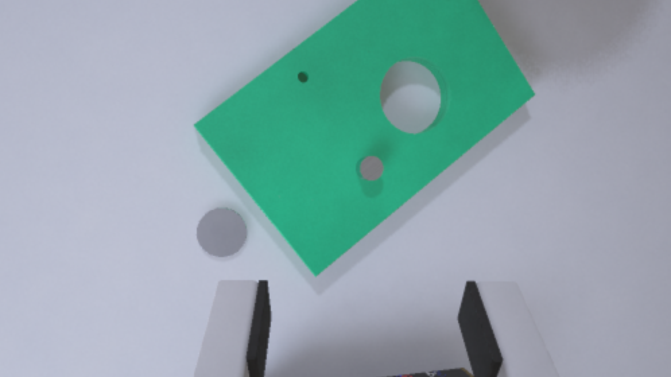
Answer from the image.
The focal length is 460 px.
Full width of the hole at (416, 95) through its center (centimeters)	3 cm
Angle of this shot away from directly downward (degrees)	15°
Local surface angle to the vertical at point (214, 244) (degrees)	90°
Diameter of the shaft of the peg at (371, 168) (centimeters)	1 cm
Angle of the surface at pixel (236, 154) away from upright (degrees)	90°
